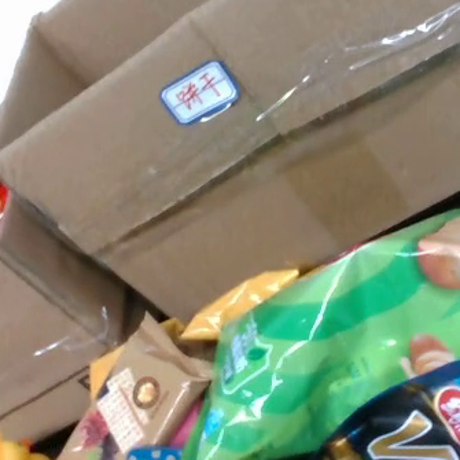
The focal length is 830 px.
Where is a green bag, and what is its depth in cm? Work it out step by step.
Position in the image: (438, 291)
Opposite edges: (315, 273), (381, 392)
Apparent span = √((381 − 315)² + (392 − 273)²) = 136 px
Actual span ≈ 6.2 cm
Distance from the camera = focal length × actual span ÷ apparent span = 830 × 6.2 ÷ 136 = 37.8 cm
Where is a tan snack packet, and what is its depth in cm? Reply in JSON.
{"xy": [139, 408], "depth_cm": 45.9}
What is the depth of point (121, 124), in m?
0.454
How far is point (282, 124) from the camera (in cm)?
45.0
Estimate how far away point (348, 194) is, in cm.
48.8
